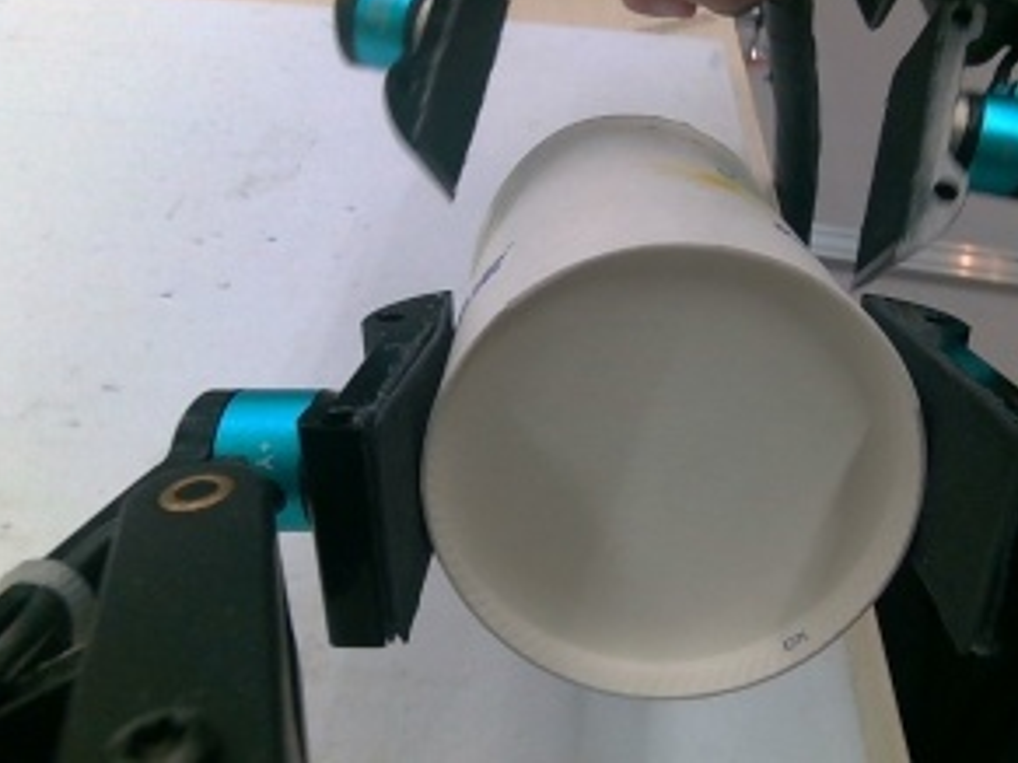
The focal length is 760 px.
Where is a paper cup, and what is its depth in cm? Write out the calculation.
Position in the image: (673, 456)
Edges: (452, 355), (918, 483)
Size in the image = sqrt((918 - 452)^2 + (483 - 355)^2) = 483 px
Physical size: about 5.1 cm
Depth = focal length * physical size / size in the image = 760 * 5.1 / 483 = 8.0 cm
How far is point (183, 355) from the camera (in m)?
0.252
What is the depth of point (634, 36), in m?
0.428
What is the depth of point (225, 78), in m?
0.365
